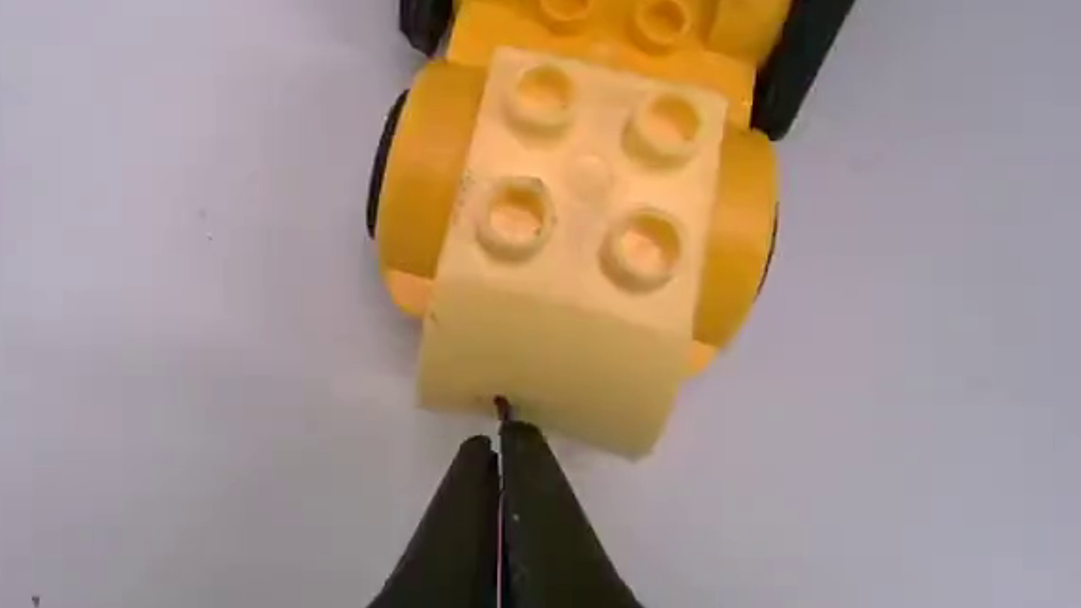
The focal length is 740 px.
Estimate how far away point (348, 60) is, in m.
0.144
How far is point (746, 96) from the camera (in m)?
0.119
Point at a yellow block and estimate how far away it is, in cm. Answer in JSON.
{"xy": [567, 278], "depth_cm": 9.1}
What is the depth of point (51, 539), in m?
0.117
